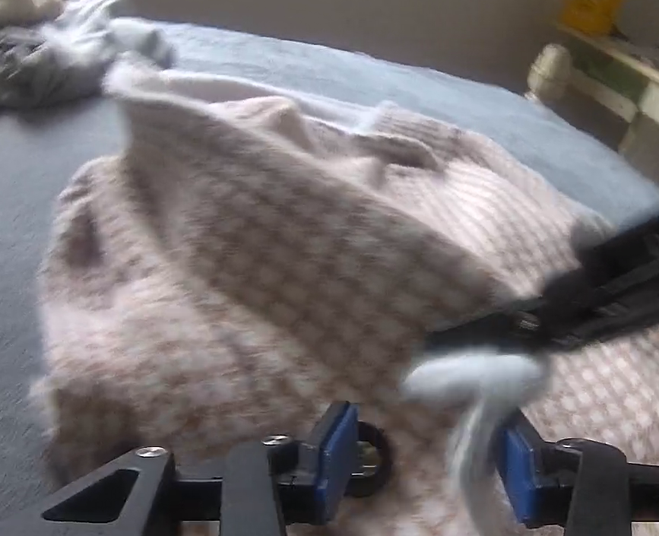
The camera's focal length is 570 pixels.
Of pixel 270,68 and pixel 142,423, the one nearer the lens is pixel 142,423.
The estimated depth of pixel 147,512 from the camera is 3 inches.
The Euclidean distance from pixel 147,512 to pixel 142,423 measures 5 inches.
Measured point to point, pixel 270,240 and pixel 407,20 are 62 inches apart.
Pixel 437,271 is at a depth of 8 inches.
The Euclidean distance from pixel 437,271 to pixel 213,390 measures 3 inches.
Between pixel 213,390 and pixel 407,20, the more distant from the lens is pixel 407,20.
